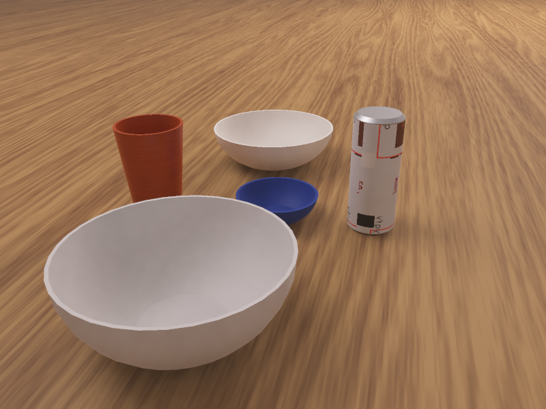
Of the two, the point at (45, 403) and the can near (375, 169), the farther is the can near (375, 169).
Measured in 3D, the distance from the bowl near (173, 279) to the can near (375, 169) is 23.1 cm.
The distance from the point at (399, 140) to the point at (293, 202) is 15.9 cm.
From the point at (538, 315) to the point at (157, 124) it is 44.6 cm.
The scene depth at the bowl near (173, 279) is 47.6 cm.
The point at (538, 315) lies at roughly 43.9 cm from the camera.
